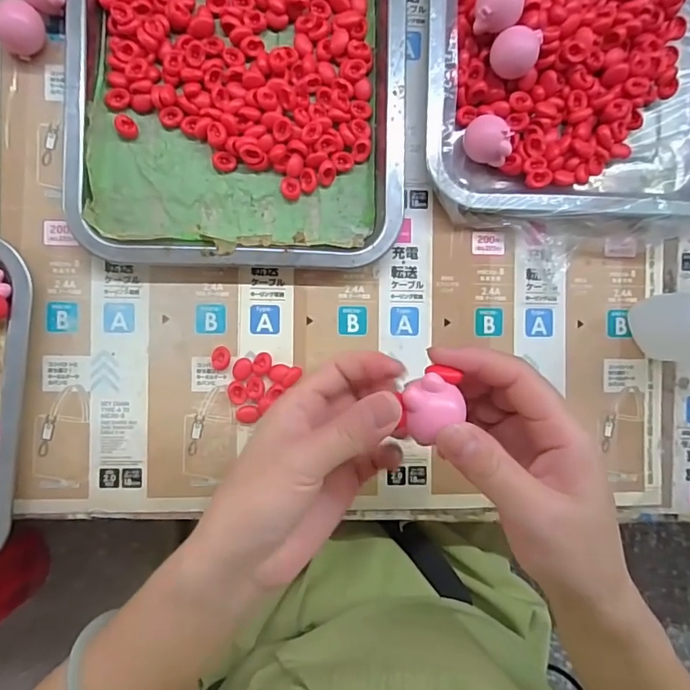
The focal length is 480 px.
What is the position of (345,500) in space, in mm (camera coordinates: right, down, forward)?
(0, 81, 256)

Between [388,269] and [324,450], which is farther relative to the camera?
[388,269]

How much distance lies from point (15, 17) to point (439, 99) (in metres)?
0.266

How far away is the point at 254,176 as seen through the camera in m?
0.319

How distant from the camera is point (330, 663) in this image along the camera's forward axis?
0.284m

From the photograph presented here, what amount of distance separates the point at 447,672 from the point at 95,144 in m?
0.372

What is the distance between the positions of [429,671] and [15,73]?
17.33 inches

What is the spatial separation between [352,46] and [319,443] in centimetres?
26.3

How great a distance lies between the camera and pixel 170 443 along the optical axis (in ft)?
1.044

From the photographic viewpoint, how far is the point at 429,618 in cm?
32.6

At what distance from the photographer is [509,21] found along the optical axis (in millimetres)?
301

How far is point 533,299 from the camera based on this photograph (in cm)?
34.5

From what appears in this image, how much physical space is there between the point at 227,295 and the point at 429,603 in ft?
0.844

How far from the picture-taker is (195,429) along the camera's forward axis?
32.0 centimetres

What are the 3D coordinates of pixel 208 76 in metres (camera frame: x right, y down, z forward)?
(-0.089, -0.174, 0.306)

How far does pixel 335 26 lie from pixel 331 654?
395 mm

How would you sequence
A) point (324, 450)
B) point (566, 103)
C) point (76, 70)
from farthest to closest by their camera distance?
point (566, 103) > point (76, 70) > point (324, 450)

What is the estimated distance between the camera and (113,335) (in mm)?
314

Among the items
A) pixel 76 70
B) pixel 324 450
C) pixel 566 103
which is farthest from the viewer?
pixel 566 103

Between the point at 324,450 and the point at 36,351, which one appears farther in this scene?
the point at 36,351

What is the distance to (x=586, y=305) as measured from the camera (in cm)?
34.7

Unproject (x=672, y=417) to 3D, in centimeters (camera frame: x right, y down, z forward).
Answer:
(23.4, 5.2, 35.8)

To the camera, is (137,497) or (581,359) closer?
(137,497)
